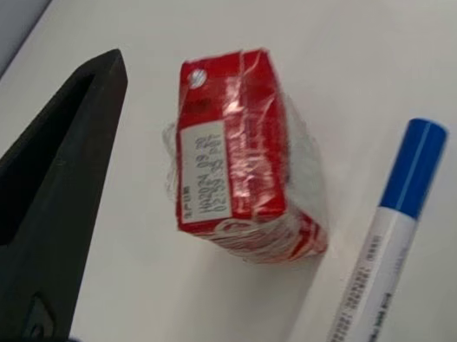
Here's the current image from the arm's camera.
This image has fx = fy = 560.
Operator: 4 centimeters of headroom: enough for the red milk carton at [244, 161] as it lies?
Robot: No
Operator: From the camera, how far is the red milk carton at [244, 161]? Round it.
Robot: The red milk carton at [244, 161] appears at a camera distance of 15 centimeters.
